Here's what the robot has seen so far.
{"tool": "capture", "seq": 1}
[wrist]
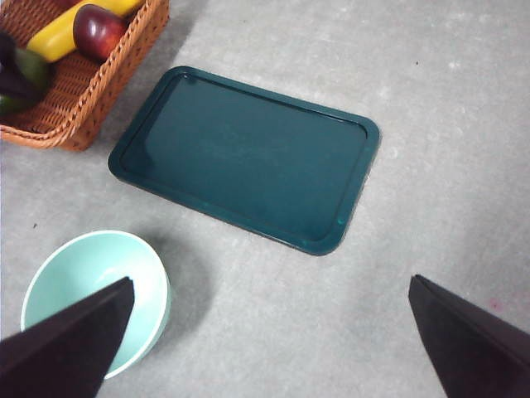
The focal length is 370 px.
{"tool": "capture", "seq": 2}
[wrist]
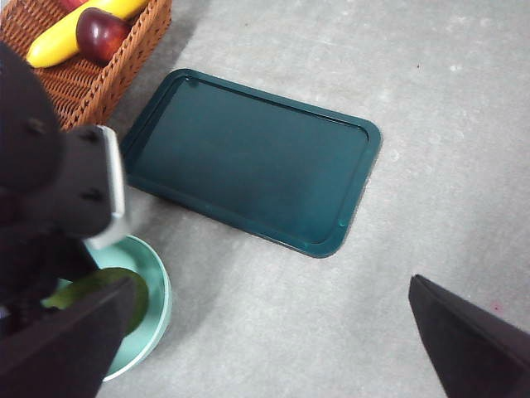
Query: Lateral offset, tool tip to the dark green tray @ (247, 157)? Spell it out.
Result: three centimetres to the left
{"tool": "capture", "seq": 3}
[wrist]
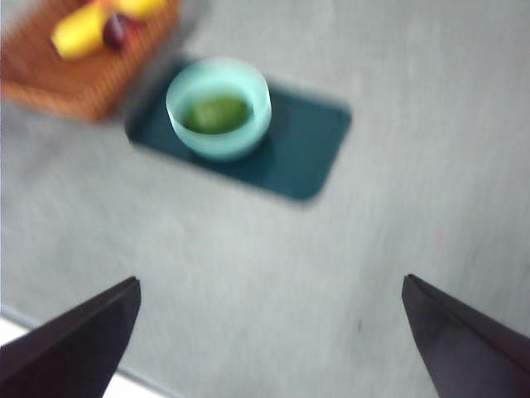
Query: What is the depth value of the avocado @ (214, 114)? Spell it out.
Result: forty-three centimetres
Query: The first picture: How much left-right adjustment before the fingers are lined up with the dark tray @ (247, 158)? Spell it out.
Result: three centimetres to the left
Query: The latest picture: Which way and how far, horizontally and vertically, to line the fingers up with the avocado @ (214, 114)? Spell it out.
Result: seven centimetres to the left; one centimetre up
